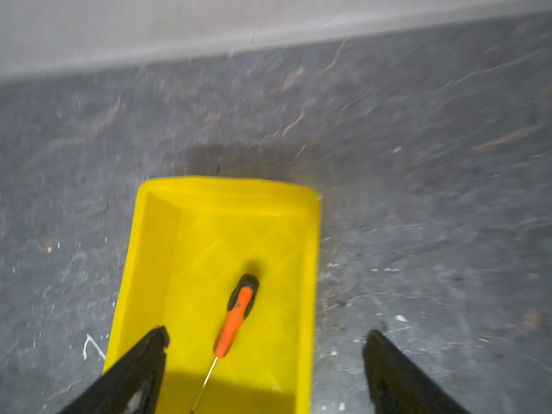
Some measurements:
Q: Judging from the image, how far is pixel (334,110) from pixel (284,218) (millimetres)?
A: ~144 mm
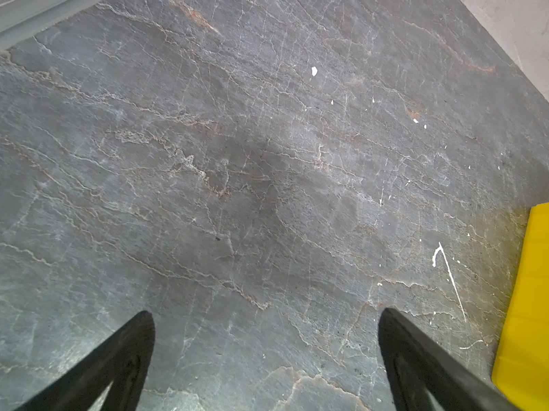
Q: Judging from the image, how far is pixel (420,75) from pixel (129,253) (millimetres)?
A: ~351 mm
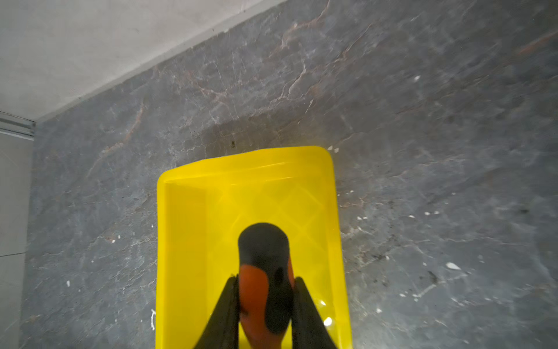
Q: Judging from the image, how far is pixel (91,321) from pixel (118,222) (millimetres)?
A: ~155 mm
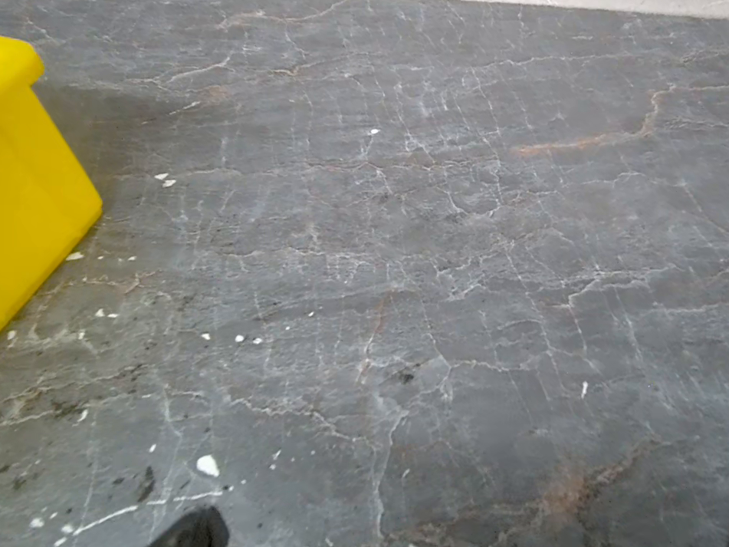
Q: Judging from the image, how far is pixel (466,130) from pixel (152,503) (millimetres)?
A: ~207 mm
